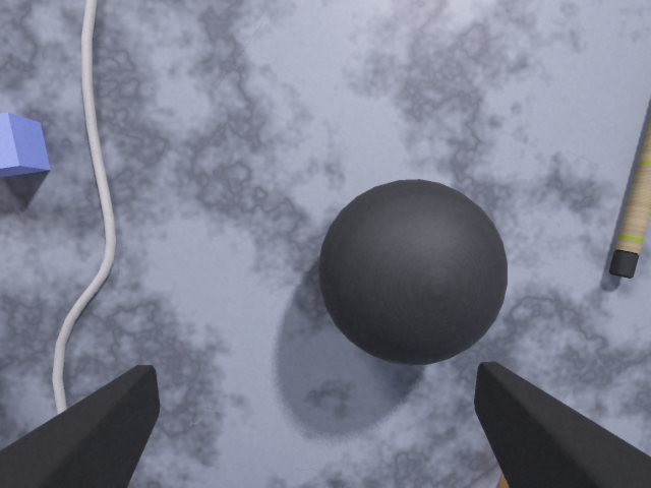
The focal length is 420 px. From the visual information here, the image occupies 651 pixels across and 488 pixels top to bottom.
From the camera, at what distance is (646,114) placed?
7.46 inches

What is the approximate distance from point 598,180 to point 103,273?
221 millimetres

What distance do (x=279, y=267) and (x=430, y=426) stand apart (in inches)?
4.03

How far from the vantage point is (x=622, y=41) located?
0.186m

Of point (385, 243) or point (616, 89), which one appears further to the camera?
point (616, 89)

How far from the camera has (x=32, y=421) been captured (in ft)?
0.610

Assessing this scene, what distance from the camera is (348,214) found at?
0.142 meters

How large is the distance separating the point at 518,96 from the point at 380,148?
2.55 inches

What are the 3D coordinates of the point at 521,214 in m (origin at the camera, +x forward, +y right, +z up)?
(0.190, 0.088, 0.013)

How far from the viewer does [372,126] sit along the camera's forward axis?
18.3cm

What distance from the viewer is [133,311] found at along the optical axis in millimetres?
184

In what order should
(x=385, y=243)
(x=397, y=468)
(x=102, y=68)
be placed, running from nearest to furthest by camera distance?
(x=385, y=243)
(x=102, y=68)
(x=397, y=468)

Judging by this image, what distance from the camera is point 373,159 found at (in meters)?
0.184

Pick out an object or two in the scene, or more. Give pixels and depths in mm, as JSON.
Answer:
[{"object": "cube", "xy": [21, 145], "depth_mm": 160}, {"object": "ball", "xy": [413, 271], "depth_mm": 122}]

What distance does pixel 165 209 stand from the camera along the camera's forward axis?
0.593 feet

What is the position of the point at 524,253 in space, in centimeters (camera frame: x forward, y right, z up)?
(19.2, 9.0, -0.4)

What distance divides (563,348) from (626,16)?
0.150 m

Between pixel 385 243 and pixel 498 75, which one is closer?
pixel 385 243
